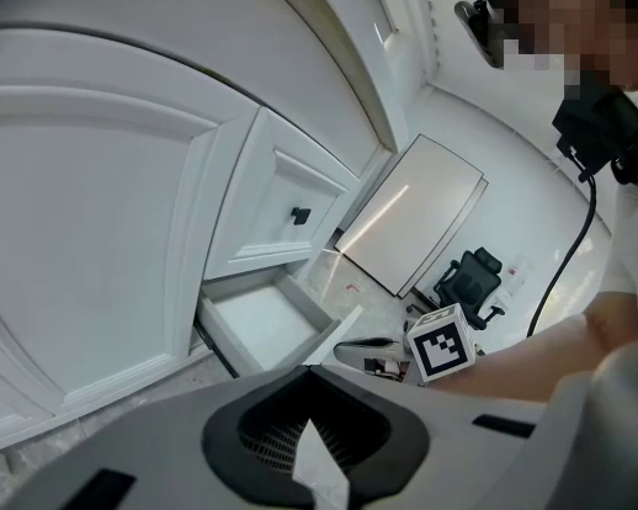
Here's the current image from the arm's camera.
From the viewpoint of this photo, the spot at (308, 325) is 48 centimeters away.
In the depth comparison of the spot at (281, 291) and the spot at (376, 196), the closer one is the spot at (281, 291).
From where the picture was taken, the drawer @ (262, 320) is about 42 centimeters away.
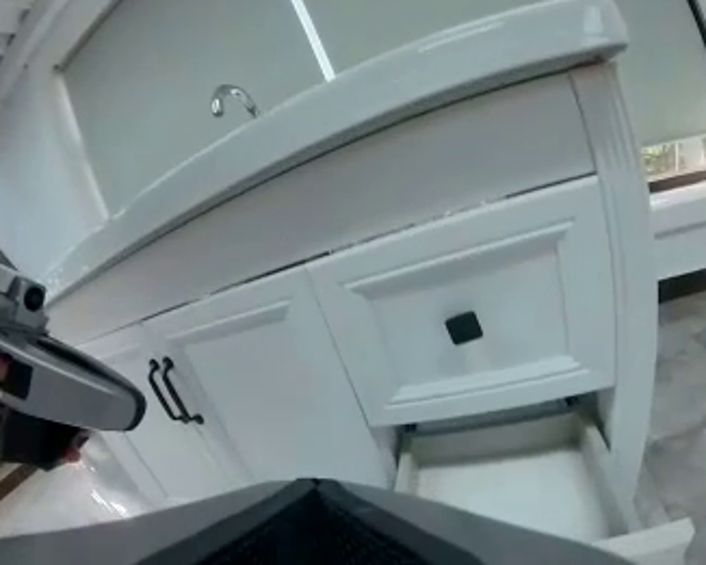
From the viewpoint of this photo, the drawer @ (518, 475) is 39 centimeters away.
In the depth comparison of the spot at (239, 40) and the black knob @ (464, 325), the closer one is the black knob @ (464, 325).
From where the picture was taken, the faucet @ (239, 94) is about 69 centimeters away.
